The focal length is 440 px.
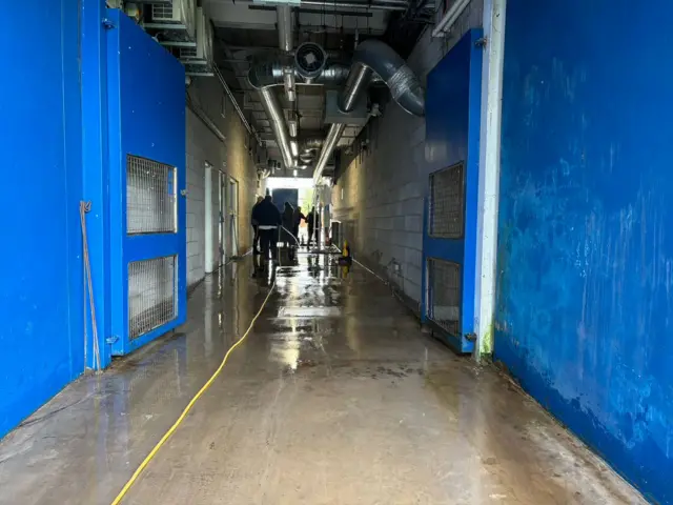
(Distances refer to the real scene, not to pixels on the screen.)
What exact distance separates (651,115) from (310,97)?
994cm

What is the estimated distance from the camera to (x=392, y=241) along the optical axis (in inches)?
285

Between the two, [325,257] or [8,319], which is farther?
[325,257]

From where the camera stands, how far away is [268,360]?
3502 mm

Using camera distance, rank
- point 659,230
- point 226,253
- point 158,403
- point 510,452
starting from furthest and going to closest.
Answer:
point 226,253 > point 158,403 > point 510,452 > point 659,230

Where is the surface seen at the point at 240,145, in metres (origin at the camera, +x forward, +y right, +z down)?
(11.73, -2.59, -2.87)

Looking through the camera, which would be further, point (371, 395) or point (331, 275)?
point (331, 275)

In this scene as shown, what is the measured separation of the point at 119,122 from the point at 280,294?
3.78m

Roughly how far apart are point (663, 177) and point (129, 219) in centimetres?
343

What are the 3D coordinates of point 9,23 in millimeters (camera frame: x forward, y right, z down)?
(2221, -1662, -1164)

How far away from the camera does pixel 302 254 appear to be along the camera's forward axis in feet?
46.1

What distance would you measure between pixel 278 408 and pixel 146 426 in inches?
28.6

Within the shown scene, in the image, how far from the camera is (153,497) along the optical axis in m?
1.78

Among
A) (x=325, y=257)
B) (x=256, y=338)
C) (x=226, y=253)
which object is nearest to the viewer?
(x=256, y=338)

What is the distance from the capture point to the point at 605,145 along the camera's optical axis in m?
2.10

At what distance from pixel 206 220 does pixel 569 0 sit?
696cm

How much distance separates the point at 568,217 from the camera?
94.8 inches

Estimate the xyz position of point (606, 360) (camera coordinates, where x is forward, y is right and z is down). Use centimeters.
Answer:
(205, 127, 51)

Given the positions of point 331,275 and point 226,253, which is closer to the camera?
point 331,275

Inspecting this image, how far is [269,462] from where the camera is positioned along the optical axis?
2.05 m

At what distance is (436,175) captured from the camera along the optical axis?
430cm

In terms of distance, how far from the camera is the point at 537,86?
9.04ft

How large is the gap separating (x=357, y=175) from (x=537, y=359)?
30.5 feet
